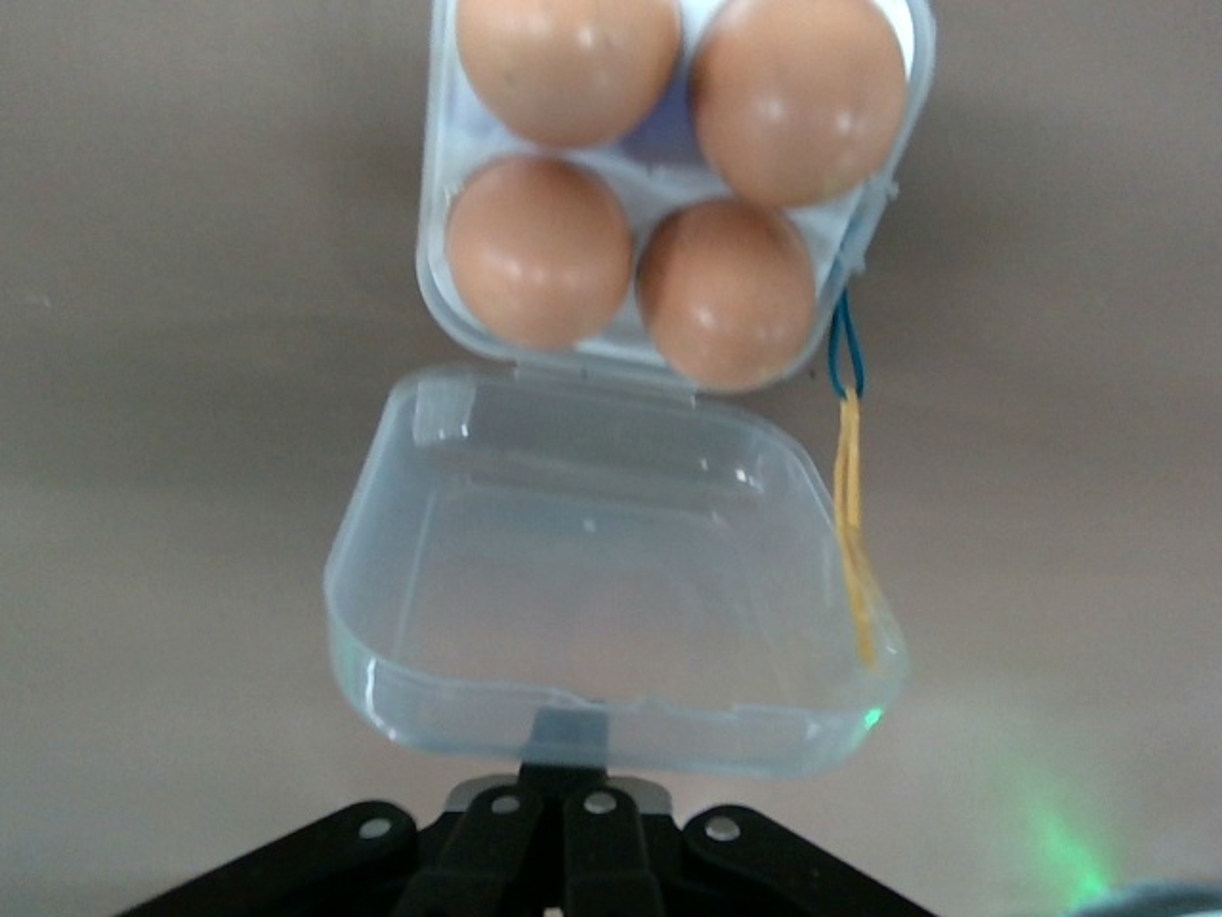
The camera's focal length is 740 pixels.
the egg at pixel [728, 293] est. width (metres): 0.042
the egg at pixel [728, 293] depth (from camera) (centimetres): 17.1
